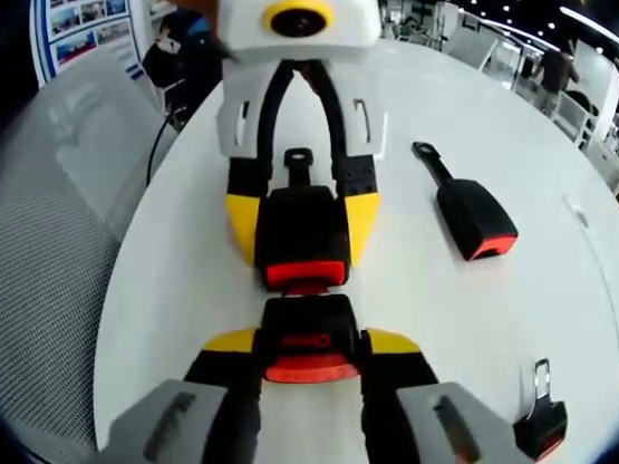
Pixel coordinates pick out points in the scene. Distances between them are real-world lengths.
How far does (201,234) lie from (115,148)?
0.251 meters

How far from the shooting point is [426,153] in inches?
8.87

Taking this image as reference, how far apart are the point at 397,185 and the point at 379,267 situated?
89 mm

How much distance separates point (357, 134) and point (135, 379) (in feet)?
0.698

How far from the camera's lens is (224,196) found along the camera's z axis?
199 millimetres

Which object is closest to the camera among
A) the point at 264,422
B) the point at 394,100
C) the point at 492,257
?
the point at 264,422

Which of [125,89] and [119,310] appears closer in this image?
[119,310]

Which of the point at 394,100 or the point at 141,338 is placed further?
the point at 394,100

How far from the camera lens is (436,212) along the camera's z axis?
0.183 metres

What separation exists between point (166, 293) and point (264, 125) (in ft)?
0.435

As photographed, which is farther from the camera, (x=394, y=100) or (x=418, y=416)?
(x=394, y=100)

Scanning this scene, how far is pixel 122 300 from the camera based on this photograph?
0.136m

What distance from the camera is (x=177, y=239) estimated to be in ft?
0.563

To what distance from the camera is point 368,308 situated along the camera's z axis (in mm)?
137

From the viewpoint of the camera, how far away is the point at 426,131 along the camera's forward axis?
0.895ft

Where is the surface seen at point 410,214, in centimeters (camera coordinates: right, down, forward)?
(8.4, -1.4, 18.2)

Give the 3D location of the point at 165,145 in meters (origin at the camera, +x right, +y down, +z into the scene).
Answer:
(-0.210, -0.126, 0.282)

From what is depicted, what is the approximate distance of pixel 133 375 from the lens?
0.103 m

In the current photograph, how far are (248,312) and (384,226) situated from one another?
0.116 meters

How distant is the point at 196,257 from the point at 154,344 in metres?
0.073

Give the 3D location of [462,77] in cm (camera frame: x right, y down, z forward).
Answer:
(55.3, -55.0, 57.4)

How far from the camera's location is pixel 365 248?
0.163m

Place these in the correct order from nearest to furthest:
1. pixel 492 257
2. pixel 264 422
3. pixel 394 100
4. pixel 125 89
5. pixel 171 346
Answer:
pixel 264 422 → pixel 171 346 → pixel 492 257 → pixel 125 89 → pixel 394 100
